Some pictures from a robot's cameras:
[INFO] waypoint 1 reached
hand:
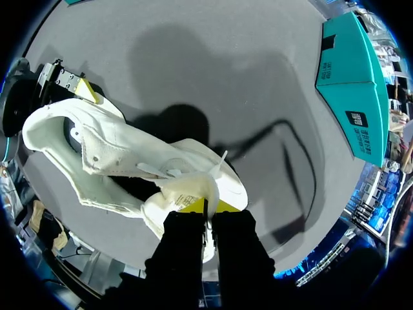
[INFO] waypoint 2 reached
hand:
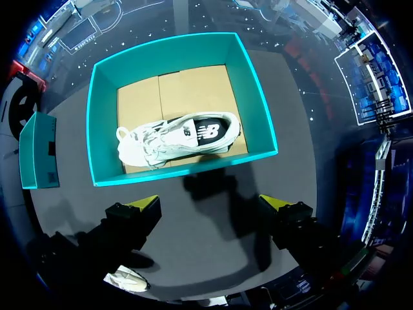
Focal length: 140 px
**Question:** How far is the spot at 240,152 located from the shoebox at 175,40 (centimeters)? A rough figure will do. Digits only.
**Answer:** 33

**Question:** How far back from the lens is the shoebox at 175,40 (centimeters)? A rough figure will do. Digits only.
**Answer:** 24

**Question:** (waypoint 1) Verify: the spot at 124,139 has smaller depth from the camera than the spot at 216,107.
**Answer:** Yes

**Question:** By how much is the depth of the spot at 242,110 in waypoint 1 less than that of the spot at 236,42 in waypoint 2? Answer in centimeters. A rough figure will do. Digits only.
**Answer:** 7

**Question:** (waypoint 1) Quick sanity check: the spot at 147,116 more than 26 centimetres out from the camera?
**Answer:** No

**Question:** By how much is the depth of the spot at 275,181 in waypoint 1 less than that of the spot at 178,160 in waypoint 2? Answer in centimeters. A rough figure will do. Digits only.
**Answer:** 12

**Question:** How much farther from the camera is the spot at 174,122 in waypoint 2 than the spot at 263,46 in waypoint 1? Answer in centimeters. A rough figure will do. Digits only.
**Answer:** 9

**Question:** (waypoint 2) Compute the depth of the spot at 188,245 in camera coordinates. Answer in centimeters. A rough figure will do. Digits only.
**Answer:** 33

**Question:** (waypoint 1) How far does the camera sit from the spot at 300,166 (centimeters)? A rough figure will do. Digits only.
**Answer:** 23

